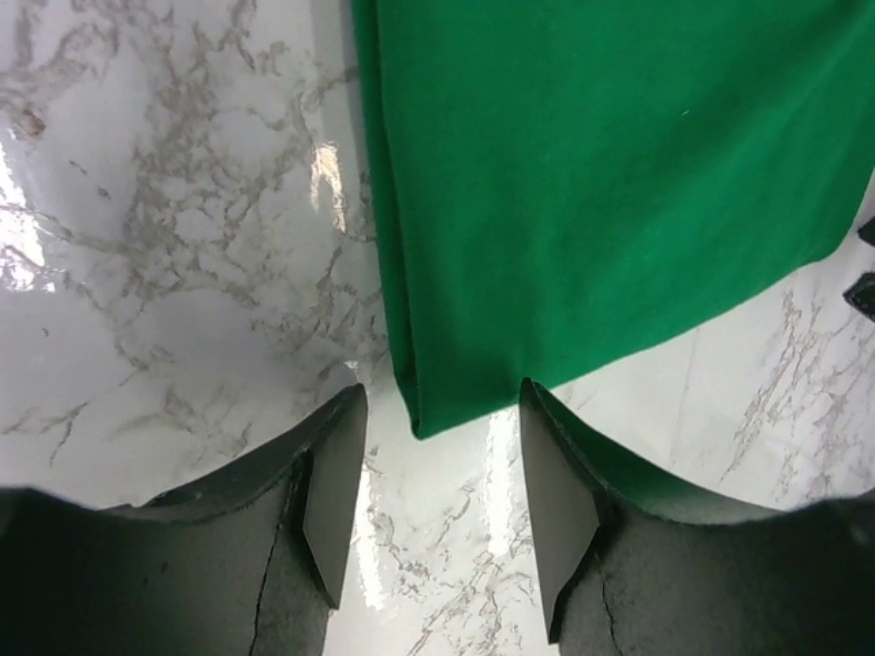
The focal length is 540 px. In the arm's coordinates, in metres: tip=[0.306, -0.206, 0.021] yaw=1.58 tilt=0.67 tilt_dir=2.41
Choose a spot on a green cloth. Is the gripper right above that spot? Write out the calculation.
Green cloth: pixel (599, 171)
Going straight down, the gripper lands at: (438, 396)
Error right in the picture: about 0.052 m
Error up in the picture: about 0.058 m
Picture right, in the arm's axes = (cos(yaw), sin(yaw)) = (cos(1.58), sin(1.58)) = (-0.009, 1.000)
Picture up, in the arm's axes = (-sin(yaw), cos(yaw)) = (-1.000, -0.009)
Move = error right * picture right + error up * picture up = 0.052 * (-0.009, 1.000) + 0.058 * (-1.000, -0.009) = (-0.058, 0.051) m
Goal = tip + move = (0.306, -0.206) + (-0.058, 0.051) = (0.248, -0.155) m
Distance to move = sqrt((-0.058)^2 + 0.051^2) = 0.077 m
Lined up (within 0.02 m)? 0.077 >= 0.02, so no
